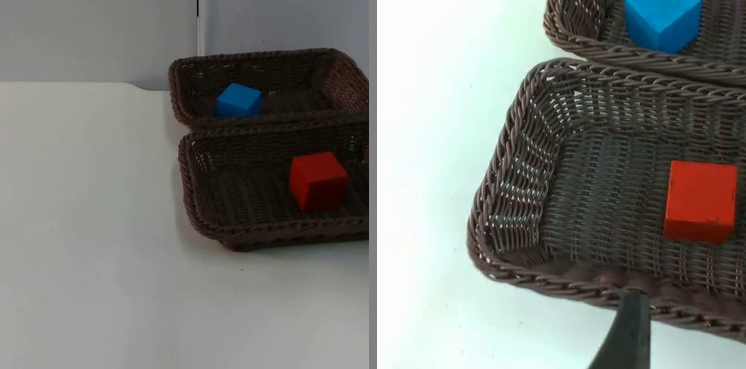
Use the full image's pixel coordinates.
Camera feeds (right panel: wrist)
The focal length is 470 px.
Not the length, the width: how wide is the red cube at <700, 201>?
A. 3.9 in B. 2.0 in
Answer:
B
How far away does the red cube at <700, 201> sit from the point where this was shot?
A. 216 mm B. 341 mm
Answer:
B
